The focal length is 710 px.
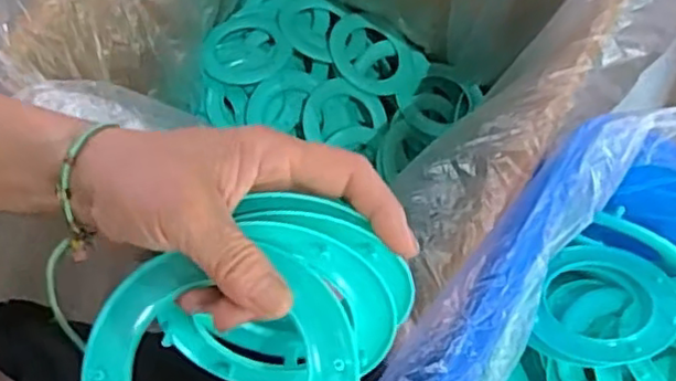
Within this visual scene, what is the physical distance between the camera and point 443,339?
0.434 metres

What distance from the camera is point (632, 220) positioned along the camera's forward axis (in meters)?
0.534

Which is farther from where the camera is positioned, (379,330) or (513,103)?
(513,103)

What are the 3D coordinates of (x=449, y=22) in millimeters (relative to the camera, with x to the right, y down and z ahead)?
(112, -170, 761)

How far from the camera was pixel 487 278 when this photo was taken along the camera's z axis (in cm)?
44.7

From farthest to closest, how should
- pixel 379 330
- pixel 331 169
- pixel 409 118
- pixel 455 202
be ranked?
pixel 409 118 > pixel 455 202 > pixel 379 330 > pixel 331 169

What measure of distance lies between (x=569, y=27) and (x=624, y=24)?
0.042m

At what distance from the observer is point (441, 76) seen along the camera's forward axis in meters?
0.884

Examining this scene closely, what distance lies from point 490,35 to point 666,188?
31.1 centimetres

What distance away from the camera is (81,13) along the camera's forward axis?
532mm

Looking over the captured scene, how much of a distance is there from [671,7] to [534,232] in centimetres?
26.1

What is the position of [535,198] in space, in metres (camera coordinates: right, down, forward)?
(0.123, 0.006, 0.462)

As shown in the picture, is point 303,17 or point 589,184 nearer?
point 589,184

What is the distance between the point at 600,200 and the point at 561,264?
123mm

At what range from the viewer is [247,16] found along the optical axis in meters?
0.880

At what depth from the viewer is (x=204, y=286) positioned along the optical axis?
284 mm

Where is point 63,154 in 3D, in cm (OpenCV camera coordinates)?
(-11.2, -1.5, 28.1)

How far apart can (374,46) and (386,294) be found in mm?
612

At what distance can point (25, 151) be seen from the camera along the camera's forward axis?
28.3 cm

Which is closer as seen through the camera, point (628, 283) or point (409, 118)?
point (628, 283)

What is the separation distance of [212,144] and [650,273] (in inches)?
15.22

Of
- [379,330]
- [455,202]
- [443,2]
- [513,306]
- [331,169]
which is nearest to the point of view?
[331,169]

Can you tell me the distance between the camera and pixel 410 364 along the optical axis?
43.1cm
